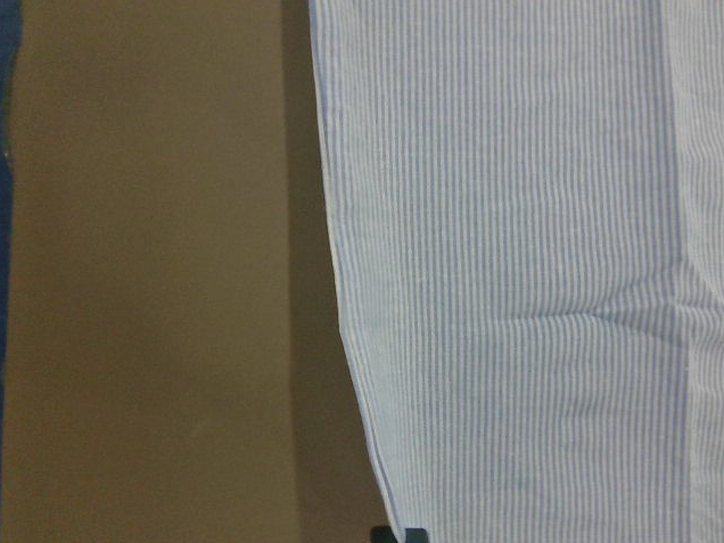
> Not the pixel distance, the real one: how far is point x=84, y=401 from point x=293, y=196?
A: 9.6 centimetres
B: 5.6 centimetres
A: 9.6 centimetres
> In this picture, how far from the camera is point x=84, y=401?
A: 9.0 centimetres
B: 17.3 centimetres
B: 17.3 centimetres
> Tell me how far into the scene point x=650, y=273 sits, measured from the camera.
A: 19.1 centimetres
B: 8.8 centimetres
A: 19.1 centimetres
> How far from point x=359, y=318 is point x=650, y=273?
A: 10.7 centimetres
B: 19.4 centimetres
A: 10.7 centimetres
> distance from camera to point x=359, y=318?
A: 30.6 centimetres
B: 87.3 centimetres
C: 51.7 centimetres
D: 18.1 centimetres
D: 18.1 centimetres
